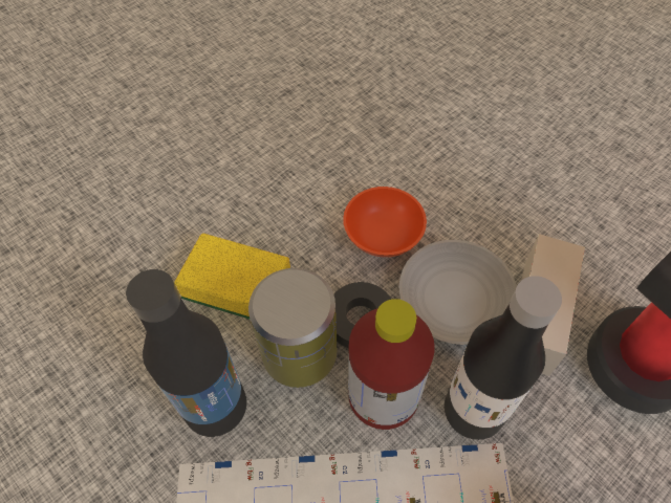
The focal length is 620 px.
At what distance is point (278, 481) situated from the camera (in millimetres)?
557

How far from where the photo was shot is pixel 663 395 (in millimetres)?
556

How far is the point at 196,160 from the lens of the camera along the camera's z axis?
75.7 centimetres

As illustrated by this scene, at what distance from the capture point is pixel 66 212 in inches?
28.28

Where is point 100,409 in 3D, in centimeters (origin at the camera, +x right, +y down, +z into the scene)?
(-22.1, 14.9, 59.6)

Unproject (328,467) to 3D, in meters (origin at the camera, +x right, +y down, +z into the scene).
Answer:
(-0.006, 0.197, 0.562)

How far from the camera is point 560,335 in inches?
22.31

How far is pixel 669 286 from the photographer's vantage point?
0.46 meters

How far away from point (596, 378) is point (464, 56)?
0.48 m

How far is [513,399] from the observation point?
18.79 inches

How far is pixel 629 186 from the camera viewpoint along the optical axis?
72.9 cm

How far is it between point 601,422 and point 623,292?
15.1 centimetres

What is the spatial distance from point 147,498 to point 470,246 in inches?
15.62

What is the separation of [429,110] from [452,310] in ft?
0.96

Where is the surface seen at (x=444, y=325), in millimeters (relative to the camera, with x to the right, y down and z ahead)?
(112, 76, 630)

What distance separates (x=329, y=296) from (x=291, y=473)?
168 millimetres

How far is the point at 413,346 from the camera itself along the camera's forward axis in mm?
471
